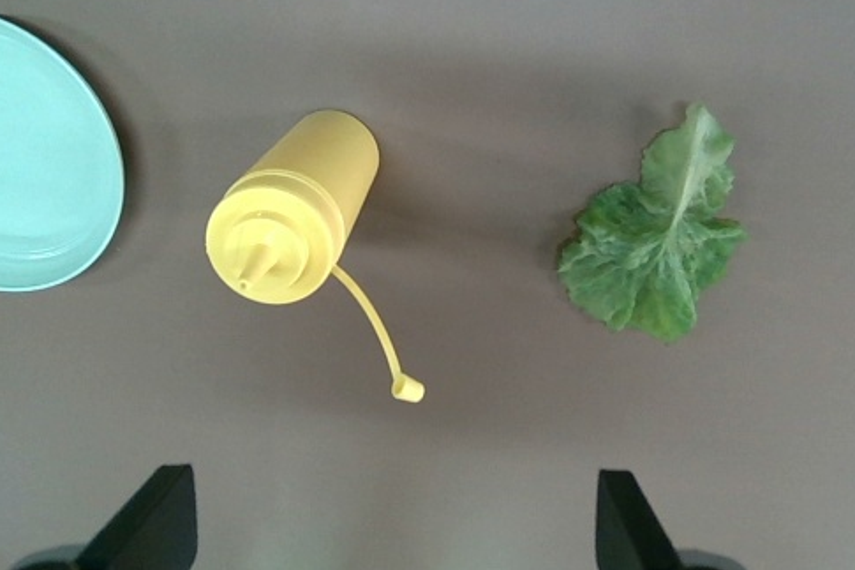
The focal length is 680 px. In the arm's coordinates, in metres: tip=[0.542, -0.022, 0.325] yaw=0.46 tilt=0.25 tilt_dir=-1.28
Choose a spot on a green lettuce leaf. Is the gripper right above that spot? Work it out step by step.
Green lettuce leaf: pixel (639, 265)
Spot straight below the gripper: (447, 157)
Error right in the picture: about 0.134 m
Error up in the picture: about -0.074 m
Picture right, in the arm's axes = (cos(yaw), sin(yaw)) = (cos(0.46), sin(0.46)) = (0.896, 0.444)
Picture up, in the arm's axes = (-sin(yaw), cos(yaw)) = (-0.444, 0.896)
Move = error right * picture right + error up * picture up = 0.134 * (0.896, 0.444) + (-0.074) * (-0.444, 0.896) = (0.153, -0.007) m
Target = tip + move = (0.542, -0.022) + (0.153, -0.007) = (0.695, -0.029) m
Length of the move = sqrt(0.153^2 + (-0.007)^2) = 0.153 m
Lined up (within 0.02 m)? 0.153 >= 0.02, so no
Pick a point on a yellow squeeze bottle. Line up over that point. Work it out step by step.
Yellow squeeze bottle: pixel (277, 233)
Spot straight below the gripper: (447, 157)
Error right in the picture: about -0.072 m
Error up in the picture: about 0.006 m (measured parallel to the ground, though from here the point appears below the landing spot)
Picture right, in the arm's axes = (cos(yaw), sin(yaw)) = (cos(0.46), sin(0.46)) = (0.896, 0.444)
Picture up, in the arm's axes = (-sin(yaw), cos(yaw)) = (-0.444, 0.896)
Move = error right * picture right + error up * picture up = -0.072 * (0.896, 0.444) + 0.006 * (-0.444, 0.896) = (-0.067, -0.027) m
Target = tip + move = (0.542, -0.022) + (-0.067, -0.027) = (0.475, -0.049) m
Length of the move = sqrt((-0.067)^2 + (-0.027)^2) = 0.072 m
Lined up before moving (within 0.02 m)? 0.072 >= 0.02, so no
